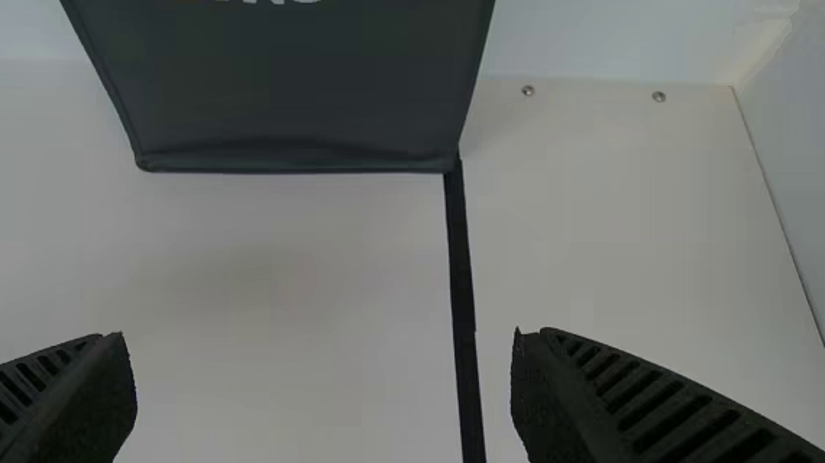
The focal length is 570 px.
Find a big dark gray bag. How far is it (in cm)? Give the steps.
Position in the image: (235, 65)
Edges: (97, 68), (476, 68)
Apparent size = 476 - 97 = 379 px
Physical size ≈ 28.4 cm
Depth = focal length × physical size / apparent size = 570 × 28.4 / 379 = 42.7 cm
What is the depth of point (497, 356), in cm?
46.4
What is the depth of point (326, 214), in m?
0.514
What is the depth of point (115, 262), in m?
0.483
